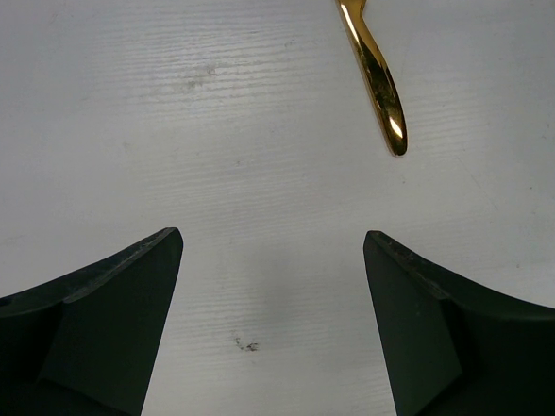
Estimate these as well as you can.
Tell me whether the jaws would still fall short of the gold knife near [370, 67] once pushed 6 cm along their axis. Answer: yes
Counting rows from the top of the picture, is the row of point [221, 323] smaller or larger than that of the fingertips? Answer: larger
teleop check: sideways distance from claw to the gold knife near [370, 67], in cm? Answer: right by 6.0
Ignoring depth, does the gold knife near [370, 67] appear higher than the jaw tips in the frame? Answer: yes
